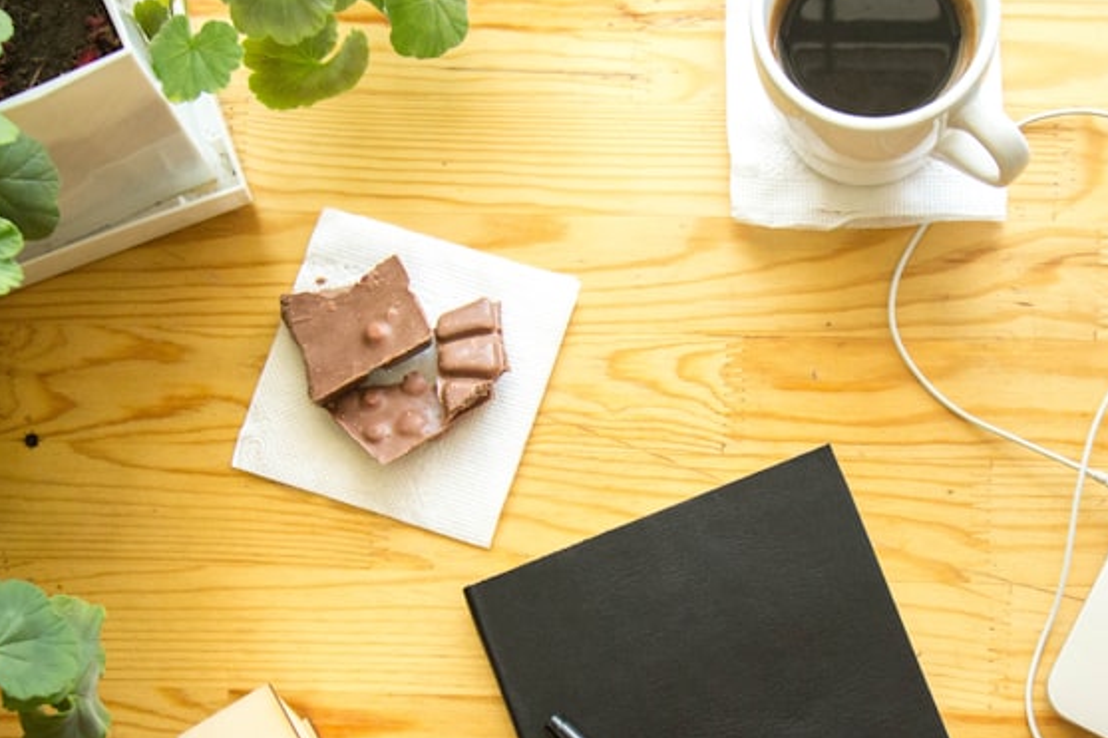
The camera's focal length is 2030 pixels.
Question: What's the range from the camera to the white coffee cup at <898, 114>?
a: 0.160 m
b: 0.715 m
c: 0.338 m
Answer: b

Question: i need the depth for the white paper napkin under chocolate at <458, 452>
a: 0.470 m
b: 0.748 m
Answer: b

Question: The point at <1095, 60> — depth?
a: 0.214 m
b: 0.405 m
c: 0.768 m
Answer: c

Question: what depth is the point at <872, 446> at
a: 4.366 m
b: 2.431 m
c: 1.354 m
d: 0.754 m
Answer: d

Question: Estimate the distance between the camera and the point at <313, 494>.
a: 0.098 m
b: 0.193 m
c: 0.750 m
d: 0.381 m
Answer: c

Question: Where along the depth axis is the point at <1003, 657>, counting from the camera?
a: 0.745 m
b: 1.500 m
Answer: a

